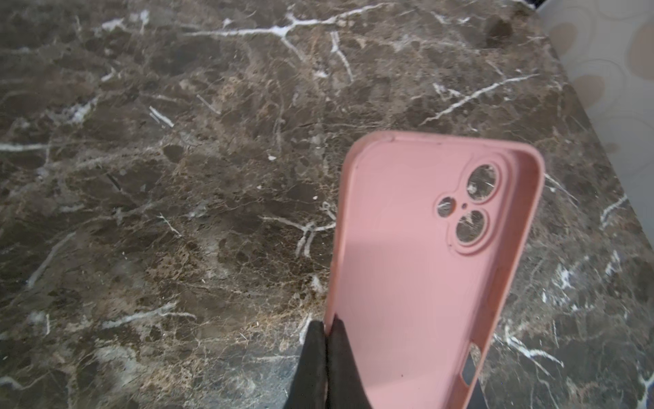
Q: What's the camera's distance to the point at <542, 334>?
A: About 26.2 centimetres
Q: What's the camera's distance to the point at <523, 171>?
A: About 8.8 centimetres
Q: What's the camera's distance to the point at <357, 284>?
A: About 9.1 centimetres
